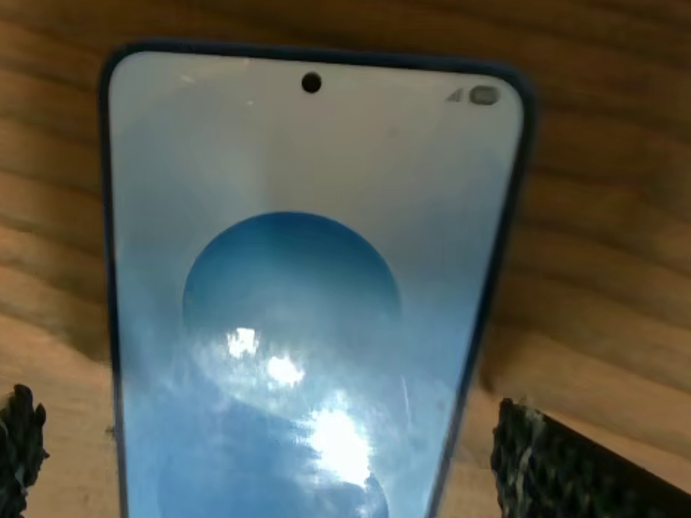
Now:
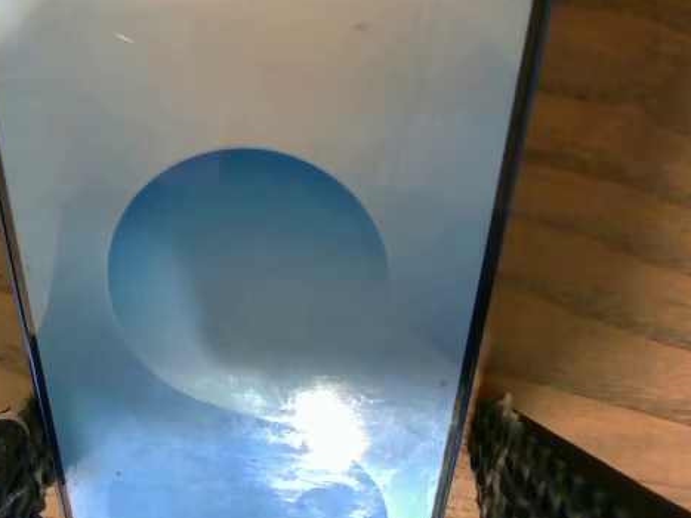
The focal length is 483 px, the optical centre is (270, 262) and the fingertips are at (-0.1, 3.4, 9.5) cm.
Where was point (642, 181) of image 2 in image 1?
[634, 248]
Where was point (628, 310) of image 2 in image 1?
[622, 351]
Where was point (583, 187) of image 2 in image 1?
[586, 249]
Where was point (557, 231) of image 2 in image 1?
[562, 284]
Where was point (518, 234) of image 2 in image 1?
[528, 283]
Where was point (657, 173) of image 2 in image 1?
[647, 242]
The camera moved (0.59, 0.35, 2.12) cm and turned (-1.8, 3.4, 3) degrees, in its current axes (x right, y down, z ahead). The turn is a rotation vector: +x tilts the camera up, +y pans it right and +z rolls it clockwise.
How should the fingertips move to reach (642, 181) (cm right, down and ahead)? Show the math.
Match in image 1: (634, 248)
Lens distortion: small
Without the rotation = (634, 248) rotated by (1.8, -3.4, -3) degrees = (590, 216)
Shift in x = 590 − 642 = -52 px
Pixels from centre = 590 − 270 = 320 px
Depth = (focal length × move right − pixels from centre × move ahead) / shift = (483 × 0.59 − 320 × 2.12) / (-52) = (284.97 − 678.4) / (-52) = -393.43 / (-52) = 7.6 cm
Right of the camera = (x − centre x) × depth / focal length = (642 − 270) × 7.6 / 483 = 5.9 cm
Down from the camera = (y − centre y) × depth / focal length = (181 − 262) × 7.6 / 483 = -1.3 cm
From the fingertips = (right, down, depth) − fingertips = (5.9, -1.3, 7.6) − (-0.1, 3.4, 9.5) = (6.0, -4.7, -1.9) cm
Between the fingers? no
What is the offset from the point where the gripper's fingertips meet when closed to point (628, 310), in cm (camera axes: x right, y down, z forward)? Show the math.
Match in image 1: (622, 351)
Lens distortion: small
Without the rotation = (622, 351) rotated by (1.8, -3.4, -3) degrees = (582, 315)
Shift in x = 582 − 628 = -46 px
Pixels from centre = 582 − 270 = 312 px
Depth = (focal length × move right − pixels from centre × move ahead) / shift = (483 × 0.59 − 312 × 2.12) / (-46) = (284.97 − 661.44) / (-46) = -376.47 / (-46) = 8.2 cm
Right of the camera = (x − centre x) × depth / focal length = (628 − 270) × 8.2 / 483 = 6.1 cm
Down from the camera = (y − centre y) × depth / focal length = (310 − 262) × 8.2 / 483 = 0.8 cm
From the fingertips = (right, down, depth) − fingertips = (6.1, 0.8, 8.2) − (-0.1, 3.4, 9.5) = (6.2, -2.6, -1.3) cm
Between the fingers? no
